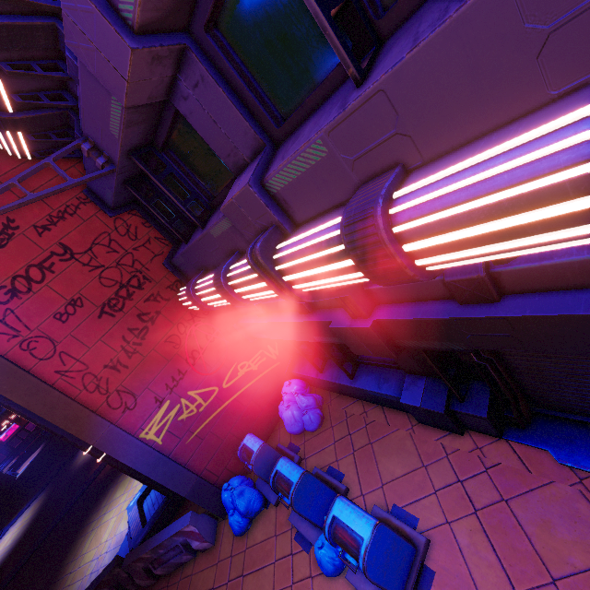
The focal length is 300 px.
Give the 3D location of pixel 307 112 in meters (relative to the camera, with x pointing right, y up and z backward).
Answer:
(0.12, 1.83, -2.96)

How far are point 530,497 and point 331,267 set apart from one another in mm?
4406

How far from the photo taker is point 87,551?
10.9 metres

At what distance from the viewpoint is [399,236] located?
2.10m

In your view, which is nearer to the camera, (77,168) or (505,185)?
(505,185)

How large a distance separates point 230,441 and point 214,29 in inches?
329

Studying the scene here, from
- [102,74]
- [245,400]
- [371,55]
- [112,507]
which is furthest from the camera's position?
[112,507]

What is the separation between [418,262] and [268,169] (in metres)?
2.03

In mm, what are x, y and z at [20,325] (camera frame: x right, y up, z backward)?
(-5444, -613, -5855)

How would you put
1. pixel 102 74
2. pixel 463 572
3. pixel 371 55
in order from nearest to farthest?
pixel 371 55, pixel 102 74, pixel 463 572

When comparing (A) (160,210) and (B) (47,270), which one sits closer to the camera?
(B) (47,270)

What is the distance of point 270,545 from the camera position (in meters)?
6.17

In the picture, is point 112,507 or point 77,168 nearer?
point 77,168

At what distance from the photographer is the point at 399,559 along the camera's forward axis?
4.18m

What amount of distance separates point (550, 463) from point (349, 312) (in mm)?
3534

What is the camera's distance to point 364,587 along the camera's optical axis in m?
4.50

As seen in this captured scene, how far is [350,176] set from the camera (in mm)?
2602

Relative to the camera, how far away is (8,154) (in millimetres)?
5984

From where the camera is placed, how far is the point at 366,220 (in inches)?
84.6

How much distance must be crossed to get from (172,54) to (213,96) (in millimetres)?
500

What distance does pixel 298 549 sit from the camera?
5.71 meters

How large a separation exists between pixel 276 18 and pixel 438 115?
1873 millimetres

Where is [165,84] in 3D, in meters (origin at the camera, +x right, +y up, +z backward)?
(-1.50, 2.44, -3.41)
